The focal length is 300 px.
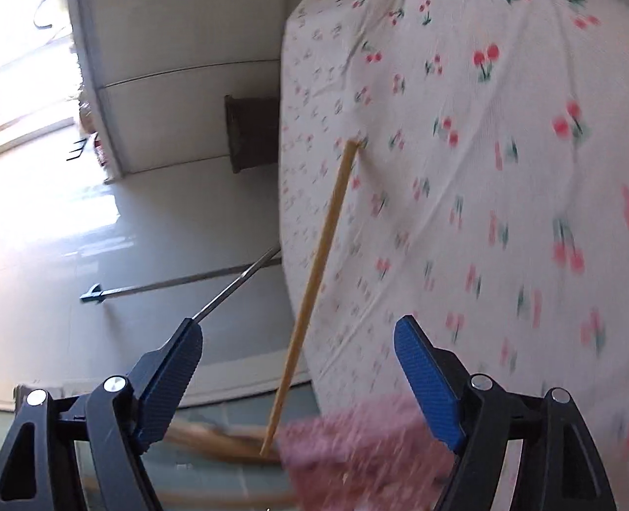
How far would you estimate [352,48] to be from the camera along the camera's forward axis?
0.155 m

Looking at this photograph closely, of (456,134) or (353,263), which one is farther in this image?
(353,263)

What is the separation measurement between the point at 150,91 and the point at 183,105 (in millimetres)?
134

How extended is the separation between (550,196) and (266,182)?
3.450 ft

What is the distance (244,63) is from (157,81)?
0.992 feet

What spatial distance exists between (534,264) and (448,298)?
56 millimetres

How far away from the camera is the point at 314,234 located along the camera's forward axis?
309 mm

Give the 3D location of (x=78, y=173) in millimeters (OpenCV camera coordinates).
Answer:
(-1056, -360, 1019)

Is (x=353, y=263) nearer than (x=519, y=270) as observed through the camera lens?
No

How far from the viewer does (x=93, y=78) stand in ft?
2.190

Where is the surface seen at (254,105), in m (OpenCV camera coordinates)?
(-0.176, -0.446, 0.810)

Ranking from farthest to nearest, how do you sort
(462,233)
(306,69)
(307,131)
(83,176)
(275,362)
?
1. (83,176)
2. (275,362)
3. (307,131)
4. (306,69)
5. (462,233)

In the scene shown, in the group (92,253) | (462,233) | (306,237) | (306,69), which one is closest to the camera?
(462,233)

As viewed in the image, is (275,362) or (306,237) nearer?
(306,237)

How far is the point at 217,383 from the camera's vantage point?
0.551m

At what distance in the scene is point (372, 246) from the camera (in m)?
0.203

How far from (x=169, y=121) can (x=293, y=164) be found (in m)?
0.854

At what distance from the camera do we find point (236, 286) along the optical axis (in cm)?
67.8

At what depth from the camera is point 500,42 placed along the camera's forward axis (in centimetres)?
7.1

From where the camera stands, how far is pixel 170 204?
97.0 cm

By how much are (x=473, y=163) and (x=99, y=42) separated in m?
1.067

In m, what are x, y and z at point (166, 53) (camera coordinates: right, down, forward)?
(-0.463, -0.641, 0.719)

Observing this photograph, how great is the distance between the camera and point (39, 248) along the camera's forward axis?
0.780 meters
